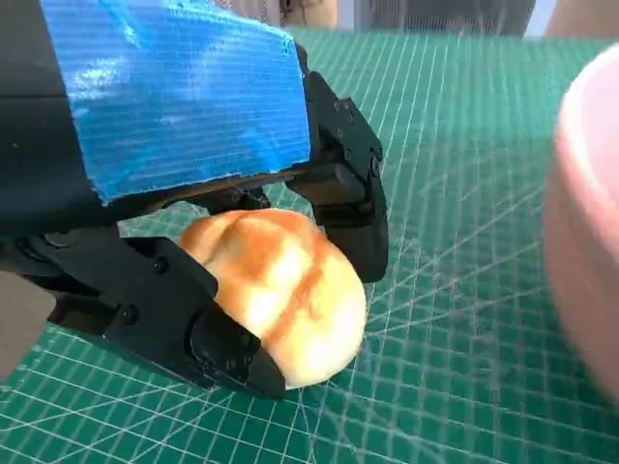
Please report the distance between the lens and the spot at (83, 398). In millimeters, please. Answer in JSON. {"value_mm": 164}
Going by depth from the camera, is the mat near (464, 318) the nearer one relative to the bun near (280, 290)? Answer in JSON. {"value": false}
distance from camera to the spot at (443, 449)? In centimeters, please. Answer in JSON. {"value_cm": 14.1}
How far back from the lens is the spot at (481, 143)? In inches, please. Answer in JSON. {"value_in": 10.0}
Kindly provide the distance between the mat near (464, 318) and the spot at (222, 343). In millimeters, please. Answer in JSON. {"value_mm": 124}
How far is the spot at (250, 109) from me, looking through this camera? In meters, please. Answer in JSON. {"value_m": 0.074}
